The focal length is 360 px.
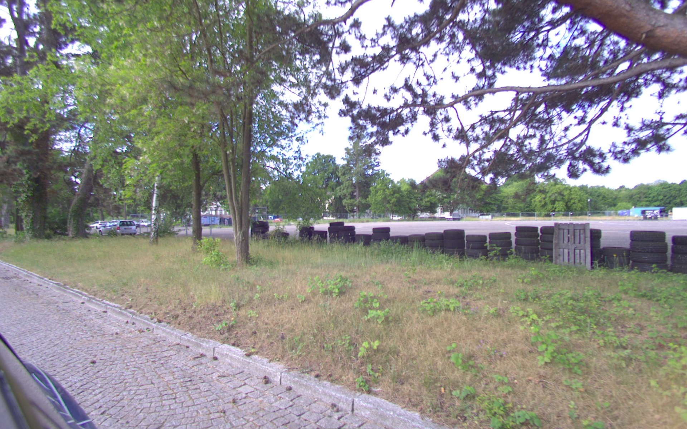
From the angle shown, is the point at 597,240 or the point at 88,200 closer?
the point at 597,240

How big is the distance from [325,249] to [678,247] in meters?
8.67

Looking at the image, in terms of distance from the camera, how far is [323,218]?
13.9 metres

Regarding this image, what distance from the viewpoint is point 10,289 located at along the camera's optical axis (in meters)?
8.49

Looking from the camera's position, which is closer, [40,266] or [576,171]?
[576,171]

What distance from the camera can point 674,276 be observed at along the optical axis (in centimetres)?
669

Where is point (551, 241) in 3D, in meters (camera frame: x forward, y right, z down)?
(9.33, 5.57, 0.72)

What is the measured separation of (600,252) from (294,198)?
9.35 meters

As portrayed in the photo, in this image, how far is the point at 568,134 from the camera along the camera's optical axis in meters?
7.88

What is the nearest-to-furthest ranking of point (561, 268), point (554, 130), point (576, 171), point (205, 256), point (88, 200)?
point (561, 268) < point (554, 130) < point (576, 171) < point (205, 256) < point (88, 200)

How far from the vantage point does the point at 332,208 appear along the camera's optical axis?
528 inches

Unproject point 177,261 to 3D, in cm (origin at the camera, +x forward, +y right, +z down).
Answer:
(1022, -459, 134)

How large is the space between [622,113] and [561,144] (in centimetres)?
256

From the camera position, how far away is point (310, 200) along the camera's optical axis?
45.5ft

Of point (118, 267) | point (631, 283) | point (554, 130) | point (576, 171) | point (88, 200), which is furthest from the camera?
point (88, 200)

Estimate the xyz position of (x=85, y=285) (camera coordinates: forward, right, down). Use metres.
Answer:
(7.81, -5.53, 1.53)

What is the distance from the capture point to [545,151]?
7.88 m

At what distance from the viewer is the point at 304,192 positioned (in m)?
12.8

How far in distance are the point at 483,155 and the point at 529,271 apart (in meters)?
2.89

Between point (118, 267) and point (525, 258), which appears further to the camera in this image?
point (118, 267)

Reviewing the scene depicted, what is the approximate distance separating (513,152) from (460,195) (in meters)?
1.49

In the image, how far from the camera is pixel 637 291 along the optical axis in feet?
17.4

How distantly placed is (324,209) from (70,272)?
7.79m
